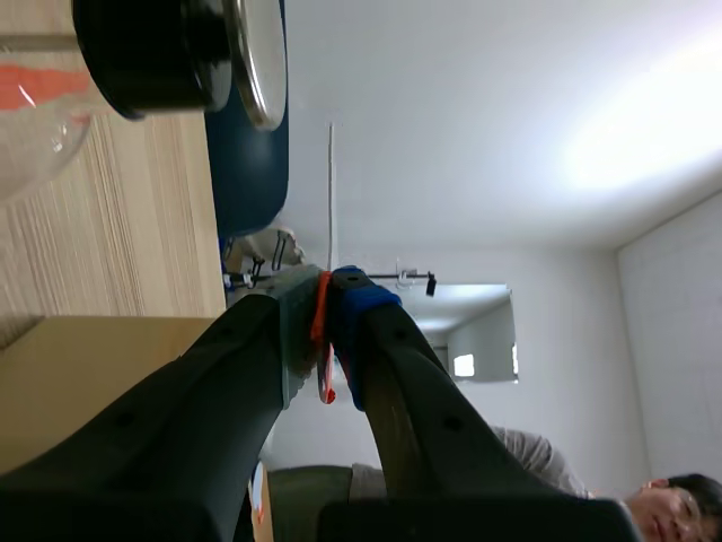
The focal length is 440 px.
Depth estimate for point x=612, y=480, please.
2.37m.
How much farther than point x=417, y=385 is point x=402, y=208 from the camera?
2.11m.
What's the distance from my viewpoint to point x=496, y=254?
2.71m.
